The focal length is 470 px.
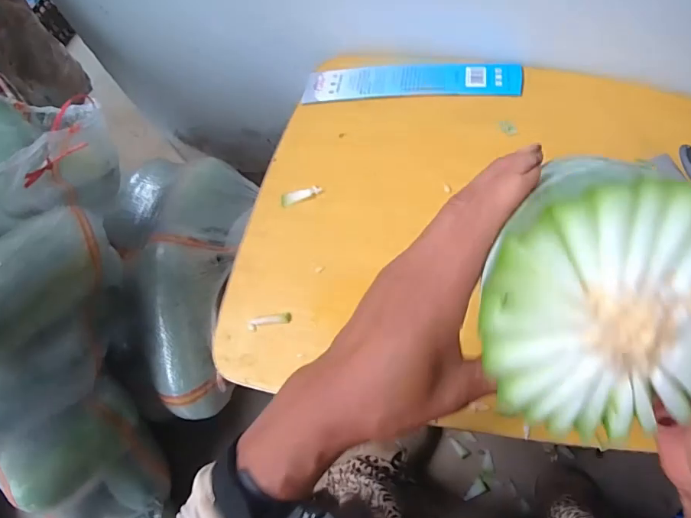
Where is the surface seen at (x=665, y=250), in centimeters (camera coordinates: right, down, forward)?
(10.6, -0.5, 13.1)

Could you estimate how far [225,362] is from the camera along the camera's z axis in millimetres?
432

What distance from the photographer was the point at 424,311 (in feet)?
0.607

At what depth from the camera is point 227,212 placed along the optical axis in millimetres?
623

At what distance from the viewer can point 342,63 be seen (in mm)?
549

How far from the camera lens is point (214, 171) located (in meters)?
0.662

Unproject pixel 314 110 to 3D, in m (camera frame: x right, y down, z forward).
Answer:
(-0.042, -0.169, 0.522)

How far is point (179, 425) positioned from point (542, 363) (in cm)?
60.2

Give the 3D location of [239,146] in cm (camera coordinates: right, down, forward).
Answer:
(-20.2, -20.6, 84.0)

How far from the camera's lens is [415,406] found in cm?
19.9

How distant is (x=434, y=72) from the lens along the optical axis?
0.496 meters

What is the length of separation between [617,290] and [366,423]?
125 mm

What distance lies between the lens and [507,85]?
0.468m

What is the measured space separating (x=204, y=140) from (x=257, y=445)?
719 millimetres

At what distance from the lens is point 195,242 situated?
0.573 meters
